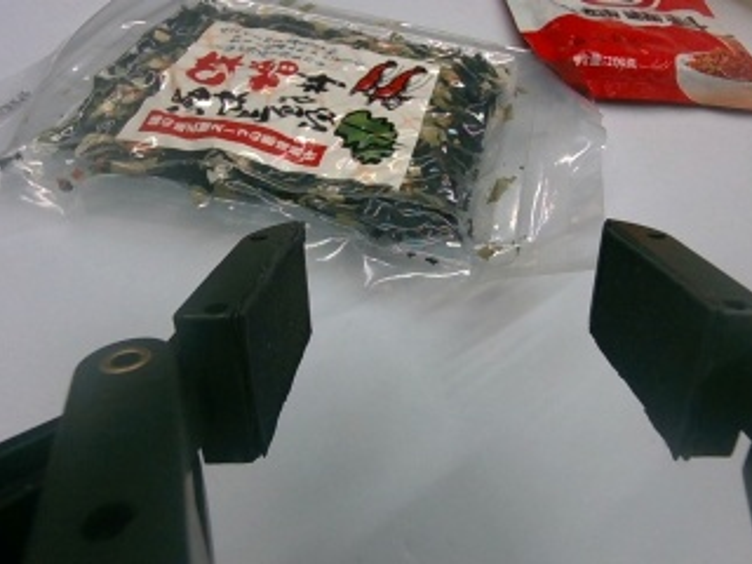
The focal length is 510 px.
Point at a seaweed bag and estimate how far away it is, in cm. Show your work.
Location: (334, 118)
Opposite edges: (52, 76), (599, 201)
Size in pixels = sqrt((599 - 52)^2 + (201 - 76)^2) = 561 px
Actual size: about 24.9 cm
Distance = focal length * actual size / size in pixels = 510 * 24.9 / 561 = 22.6 cm
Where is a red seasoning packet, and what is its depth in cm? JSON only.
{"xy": [638, 50], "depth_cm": 27.0}
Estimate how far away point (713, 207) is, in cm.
23.6
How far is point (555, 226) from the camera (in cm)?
19.8
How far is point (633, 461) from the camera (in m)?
0.160
